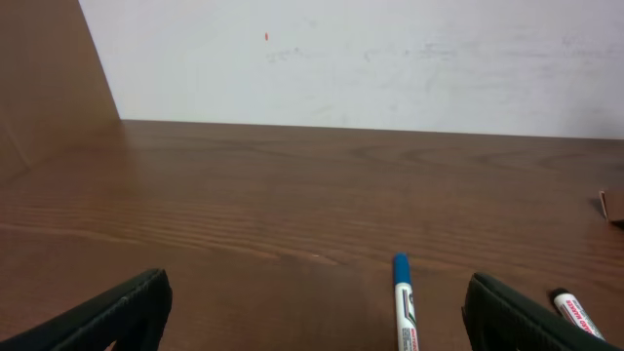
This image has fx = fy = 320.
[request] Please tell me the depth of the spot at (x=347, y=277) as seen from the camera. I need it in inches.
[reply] Approximately 12.1in.
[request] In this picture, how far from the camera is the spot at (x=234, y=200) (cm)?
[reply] Approximately 42.7cm.
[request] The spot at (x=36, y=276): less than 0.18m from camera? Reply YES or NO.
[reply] NO.
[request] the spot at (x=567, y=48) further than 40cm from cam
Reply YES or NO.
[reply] YES.
